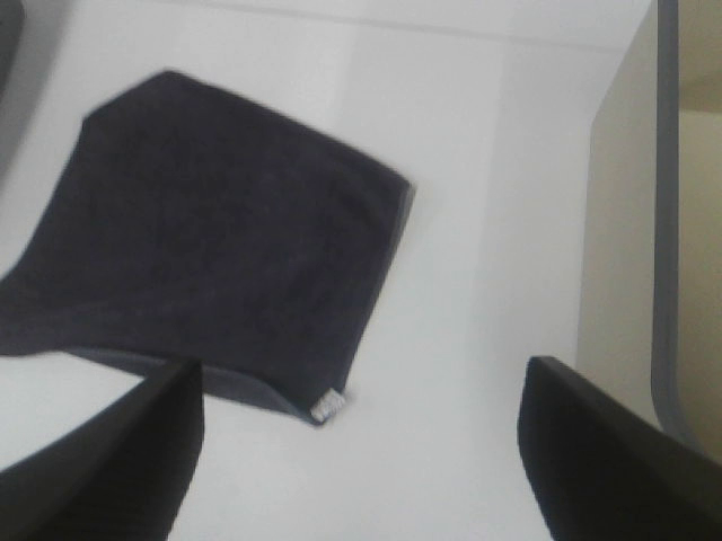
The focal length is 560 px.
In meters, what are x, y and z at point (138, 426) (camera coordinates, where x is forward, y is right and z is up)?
(0.089, -0.035, -0.027)

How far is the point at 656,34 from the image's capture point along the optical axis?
0.381m

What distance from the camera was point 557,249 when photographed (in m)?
0.500

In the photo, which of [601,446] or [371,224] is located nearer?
[601,446]

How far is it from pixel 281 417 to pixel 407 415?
10.6 centimetres

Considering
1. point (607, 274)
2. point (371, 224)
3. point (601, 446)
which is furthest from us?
point (371, 224)

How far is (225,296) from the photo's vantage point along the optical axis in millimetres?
507

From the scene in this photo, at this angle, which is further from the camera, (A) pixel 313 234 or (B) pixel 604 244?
(A) pixel 313 234

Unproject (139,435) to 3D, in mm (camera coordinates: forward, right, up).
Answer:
(89, -35, -29)

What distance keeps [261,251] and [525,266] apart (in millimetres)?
237

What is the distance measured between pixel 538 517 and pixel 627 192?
0.256 metres

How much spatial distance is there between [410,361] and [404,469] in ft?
0.282

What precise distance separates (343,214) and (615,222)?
22.8 cm

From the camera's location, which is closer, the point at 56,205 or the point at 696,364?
the point at 696,364

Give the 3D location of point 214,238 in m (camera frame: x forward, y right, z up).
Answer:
(0.526, -0.136, 0.012)

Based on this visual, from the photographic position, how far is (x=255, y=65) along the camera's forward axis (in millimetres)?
581

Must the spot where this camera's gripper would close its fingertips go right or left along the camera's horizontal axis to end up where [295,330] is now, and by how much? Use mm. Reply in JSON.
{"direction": "left", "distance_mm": 58}

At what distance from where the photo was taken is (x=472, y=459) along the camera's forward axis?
45.5cm

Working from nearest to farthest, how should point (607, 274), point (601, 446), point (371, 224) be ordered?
point (601, 446) → point (607, 274) → point (371, 224)

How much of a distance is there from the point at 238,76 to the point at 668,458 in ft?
1.859

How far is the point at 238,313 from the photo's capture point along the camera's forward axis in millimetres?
502

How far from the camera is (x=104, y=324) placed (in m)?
0.506

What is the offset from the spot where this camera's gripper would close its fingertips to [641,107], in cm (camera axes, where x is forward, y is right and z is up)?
(27.7, 19.5, 13.1)

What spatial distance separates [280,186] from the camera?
0.536 m

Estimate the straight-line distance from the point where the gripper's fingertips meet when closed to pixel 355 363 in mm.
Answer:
370

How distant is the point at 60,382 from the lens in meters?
0.501

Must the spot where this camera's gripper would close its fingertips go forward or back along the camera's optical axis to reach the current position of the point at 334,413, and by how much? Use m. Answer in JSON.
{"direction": "forward", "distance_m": 0.353}
